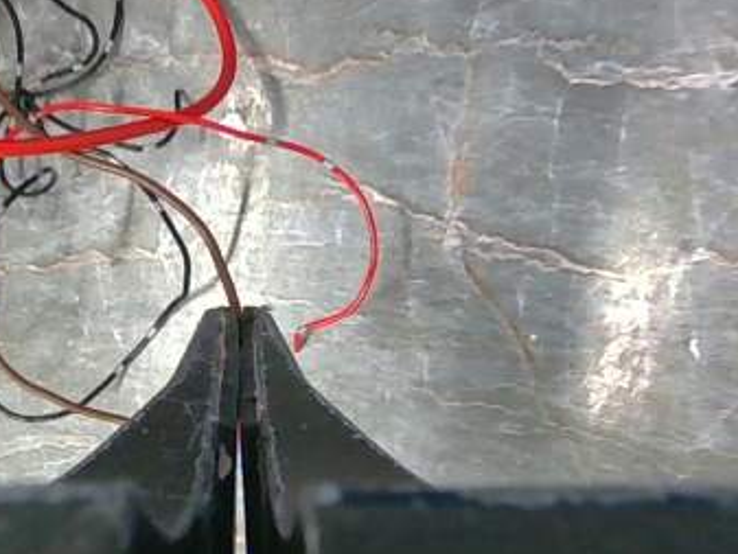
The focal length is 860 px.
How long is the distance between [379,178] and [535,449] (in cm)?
6.8

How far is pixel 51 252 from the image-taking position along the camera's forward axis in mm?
211

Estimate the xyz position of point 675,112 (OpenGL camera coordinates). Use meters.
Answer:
(0.061, 0.033, -0.180)

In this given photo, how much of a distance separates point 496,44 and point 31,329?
134 millimetres

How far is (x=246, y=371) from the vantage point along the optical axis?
11.7 centimetres

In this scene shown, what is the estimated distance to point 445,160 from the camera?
7.48 inches

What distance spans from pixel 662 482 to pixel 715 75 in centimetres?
8.4

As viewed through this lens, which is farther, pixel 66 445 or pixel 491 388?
pixel 66 445

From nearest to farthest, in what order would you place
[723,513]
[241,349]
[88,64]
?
1. [723,513]
2. [241,349]
3. [88,64]

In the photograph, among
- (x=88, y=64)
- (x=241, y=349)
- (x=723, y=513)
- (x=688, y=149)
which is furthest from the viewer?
(x=88, y=64)

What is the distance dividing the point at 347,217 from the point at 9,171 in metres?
0.09

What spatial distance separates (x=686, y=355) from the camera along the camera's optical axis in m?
0.19

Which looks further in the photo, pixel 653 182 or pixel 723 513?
pixel 653 182

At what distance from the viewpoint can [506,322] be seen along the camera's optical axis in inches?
7.54

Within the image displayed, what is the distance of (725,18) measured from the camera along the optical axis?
0.579 ft

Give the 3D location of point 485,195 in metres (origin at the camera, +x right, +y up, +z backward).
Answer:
(0.024, 0.018, -0.189)

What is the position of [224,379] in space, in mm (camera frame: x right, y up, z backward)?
(-19, -13, -111)

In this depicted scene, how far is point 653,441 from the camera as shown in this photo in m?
0.19

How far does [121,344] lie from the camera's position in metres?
0.21

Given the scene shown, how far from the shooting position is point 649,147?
182 mm

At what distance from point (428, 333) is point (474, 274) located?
0.02m

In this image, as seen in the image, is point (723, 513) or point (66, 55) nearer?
point (723, 513)
